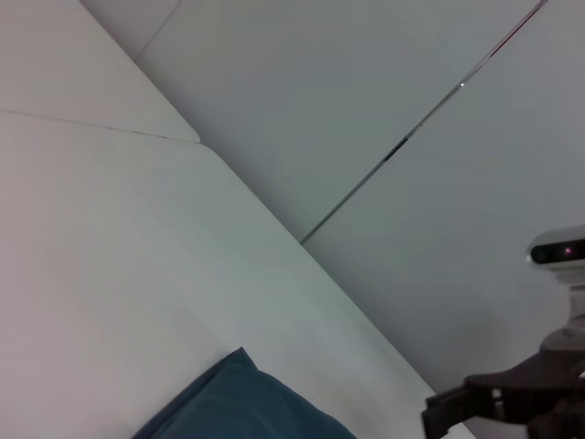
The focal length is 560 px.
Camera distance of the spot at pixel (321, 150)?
800 mm
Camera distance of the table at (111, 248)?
433 mm
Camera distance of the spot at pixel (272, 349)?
497 mm
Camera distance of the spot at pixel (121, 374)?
339 mm
